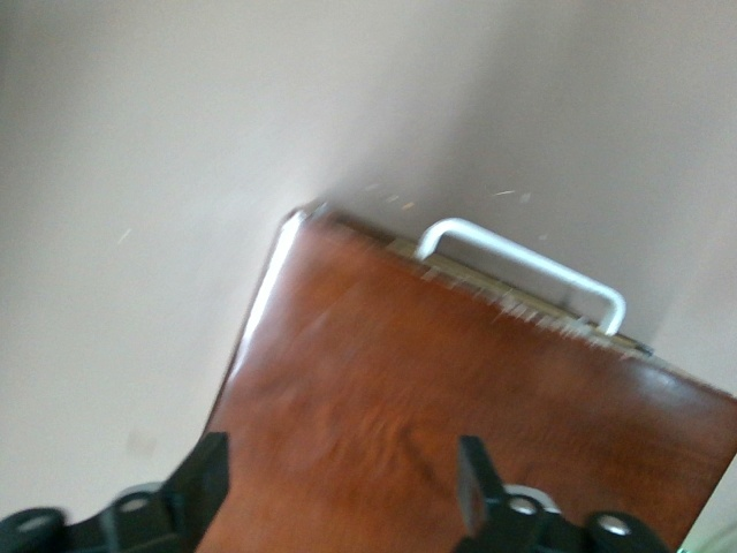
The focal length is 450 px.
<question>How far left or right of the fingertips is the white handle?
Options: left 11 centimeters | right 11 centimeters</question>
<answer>right 11 centimeters</answer>
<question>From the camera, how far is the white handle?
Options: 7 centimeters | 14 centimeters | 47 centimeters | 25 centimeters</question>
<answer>47 centimeters</answer>
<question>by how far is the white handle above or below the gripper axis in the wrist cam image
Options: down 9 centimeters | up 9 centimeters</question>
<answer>up 9 centimeters</answer>
